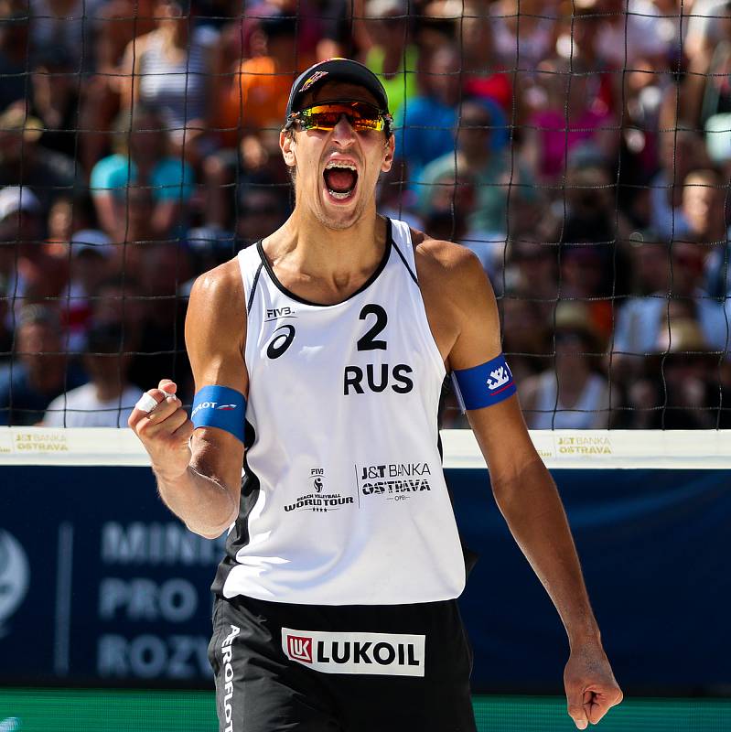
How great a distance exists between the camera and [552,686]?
28.5 ft

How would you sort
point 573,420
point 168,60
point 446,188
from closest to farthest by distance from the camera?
point 573,420
point 446,188
point 168,60

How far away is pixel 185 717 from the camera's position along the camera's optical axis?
28.4ft

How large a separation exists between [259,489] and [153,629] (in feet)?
11.3

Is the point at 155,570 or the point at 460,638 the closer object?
the point at 460,638

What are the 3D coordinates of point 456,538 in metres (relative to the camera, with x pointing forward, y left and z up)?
(5.36, -0.20, -0.39)

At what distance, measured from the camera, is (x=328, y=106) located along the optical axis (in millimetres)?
5590

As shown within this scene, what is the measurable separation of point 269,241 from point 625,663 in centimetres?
335

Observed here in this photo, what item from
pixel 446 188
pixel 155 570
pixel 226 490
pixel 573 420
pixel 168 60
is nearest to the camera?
pixel 226 490

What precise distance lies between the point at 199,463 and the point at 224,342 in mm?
407

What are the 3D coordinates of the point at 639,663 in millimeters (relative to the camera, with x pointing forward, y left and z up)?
(8617, -994, -1078)

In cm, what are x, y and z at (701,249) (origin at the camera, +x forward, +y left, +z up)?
(1262, -178, 62)

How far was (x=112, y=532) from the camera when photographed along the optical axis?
8758mm

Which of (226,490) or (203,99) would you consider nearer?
(226,490)

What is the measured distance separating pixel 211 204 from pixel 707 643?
17.9ft

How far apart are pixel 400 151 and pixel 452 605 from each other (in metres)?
9.05

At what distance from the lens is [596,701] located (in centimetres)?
520

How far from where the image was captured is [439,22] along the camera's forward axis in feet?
49.3

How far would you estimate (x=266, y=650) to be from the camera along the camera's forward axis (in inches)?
203

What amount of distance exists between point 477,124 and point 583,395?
2.32m

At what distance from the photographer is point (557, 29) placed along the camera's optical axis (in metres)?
15.1

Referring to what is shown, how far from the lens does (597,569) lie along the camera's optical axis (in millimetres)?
8656

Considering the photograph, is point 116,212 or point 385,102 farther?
point 116,212
